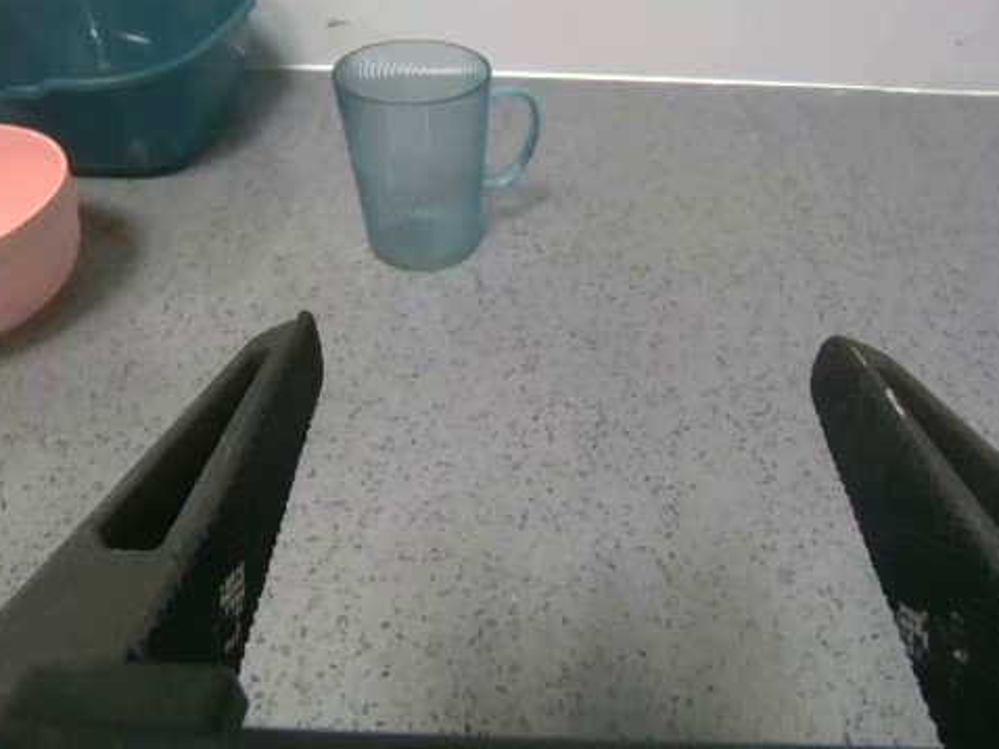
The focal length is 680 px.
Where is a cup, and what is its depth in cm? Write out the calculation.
Position in the image: (412, 82)
Edges: (423, 42), (471, 252)
Span in the image = sqrt((471 - 423)^2 + (252 - 42)^2) = 215 px
Actual span ≈ 12.8 cm
Distance = focal length * actual span / span in the image = 680 * 12.8 / 215 = 40.5 cm
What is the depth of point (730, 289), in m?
0.41
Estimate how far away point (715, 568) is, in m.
0.28
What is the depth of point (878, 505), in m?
0.10
